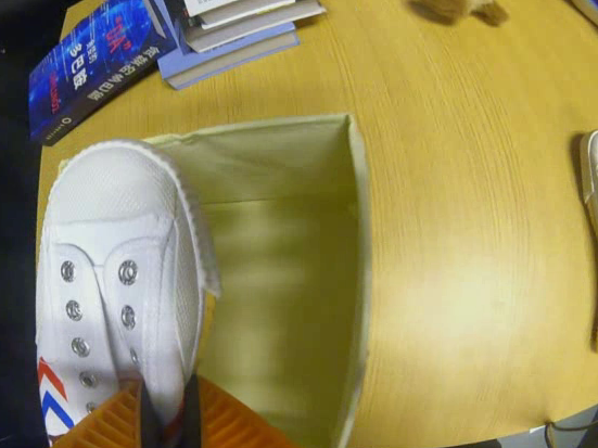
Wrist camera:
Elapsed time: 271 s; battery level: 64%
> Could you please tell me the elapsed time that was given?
The elapsed time is 271 s.
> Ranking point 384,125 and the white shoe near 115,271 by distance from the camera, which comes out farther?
point 384,125
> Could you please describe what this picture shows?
An orange-fingered gripper holds a white lace-up style shoe over an open pale yellow box on a wooden table, with some books nearby.
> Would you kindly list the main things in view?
Shoe, box, books, table, orange gripper fingers
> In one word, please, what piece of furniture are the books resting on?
Table
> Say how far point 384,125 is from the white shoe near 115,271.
30.8 cm
